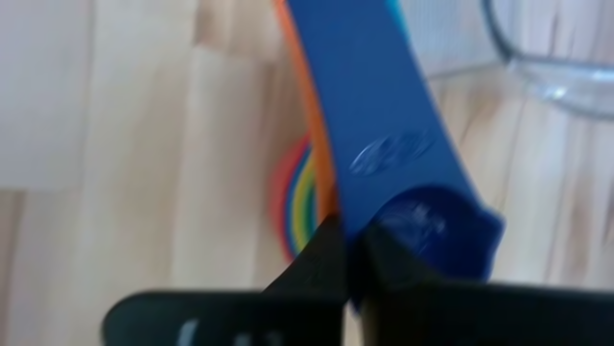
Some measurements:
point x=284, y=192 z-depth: 17 centimetres.
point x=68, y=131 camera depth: 14 centimetres.
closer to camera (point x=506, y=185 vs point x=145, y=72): Point x=145, y=72.
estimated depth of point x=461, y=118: 21 centimetres.
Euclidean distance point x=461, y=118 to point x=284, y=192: 14 centimetres.
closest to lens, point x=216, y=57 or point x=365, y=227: Point x=365, y=227.
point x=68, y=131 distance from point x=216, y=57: 8 centimetres.
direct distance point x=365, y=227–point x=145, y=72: 13 centimetres.
